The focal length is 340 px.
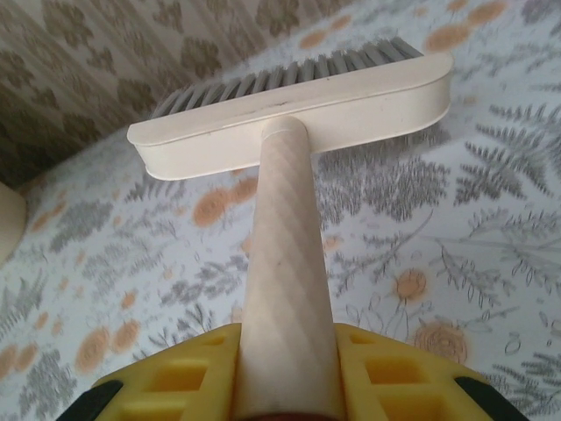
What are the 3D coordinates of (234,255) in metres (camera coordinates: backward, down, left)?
(-0.298, 0.039, 0.042)

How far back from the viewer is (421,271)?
0.21 m

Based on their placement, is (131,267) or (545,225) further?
(131,267)

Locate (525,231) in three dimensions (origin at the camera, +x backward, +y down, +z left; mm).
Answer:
(-198, 12, -141)

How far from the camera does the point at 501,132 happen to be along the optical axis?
240 mm

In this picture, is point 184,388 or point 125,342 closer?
point 184,388

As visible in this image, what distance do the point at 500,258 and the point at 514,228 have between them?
21mm

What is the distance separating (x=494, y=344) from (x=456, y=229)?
71 millimetres

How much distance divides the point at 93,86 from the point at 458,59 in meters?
0.56

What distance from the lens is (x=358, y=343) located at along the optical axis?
0.08 m

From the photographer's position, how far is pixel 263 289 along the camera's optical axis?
0.08 m

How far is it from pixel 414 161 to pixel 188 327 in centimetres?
22.3

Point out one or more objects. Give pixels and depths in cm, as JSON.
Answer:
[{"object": "brush handle", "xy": [285, 263], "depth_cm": 8.8}]

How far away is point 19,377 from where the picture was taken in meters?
0.34

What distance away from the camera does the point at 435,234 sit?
223mm

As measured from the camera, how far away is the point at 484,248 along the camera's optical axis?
0.666 feet

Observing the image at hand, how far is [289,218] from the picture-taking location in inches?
3.91

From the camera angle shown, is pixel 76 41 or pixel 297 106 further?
pixel 76 41
